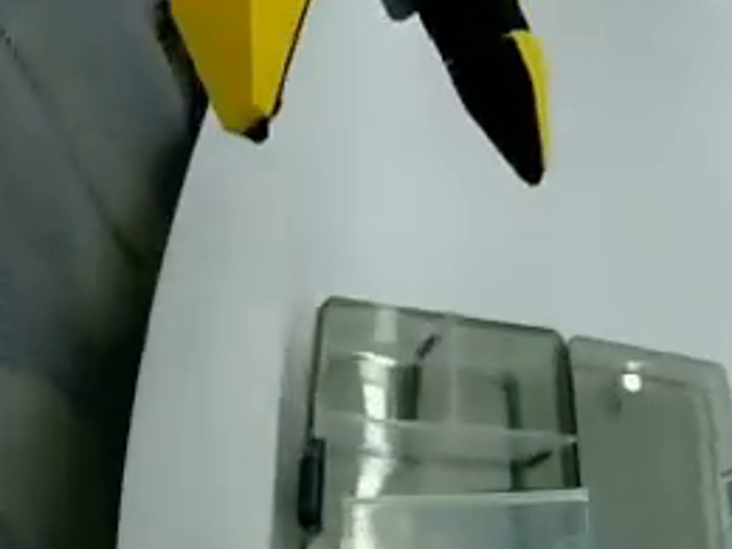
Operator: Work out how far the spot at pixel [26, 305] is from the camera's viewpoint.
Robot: I'd estimate 239 millimetres.
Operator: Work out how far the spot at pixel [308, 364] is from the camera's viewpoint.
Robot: I'd estimate 284 millimetres.
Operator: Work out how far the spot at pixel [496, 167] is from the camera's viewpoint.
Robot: I'd estimate 375 millimetres.
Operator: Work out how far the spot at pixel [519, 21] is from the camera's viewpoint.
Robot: I'd estimate 184 millimetres.
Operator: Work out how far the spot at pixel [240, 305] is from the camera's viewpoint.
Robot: I'd estimate 293 millimetres.
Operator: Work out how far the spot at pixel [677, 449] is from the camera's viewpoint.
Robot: I'd estimate 272 millimetres.
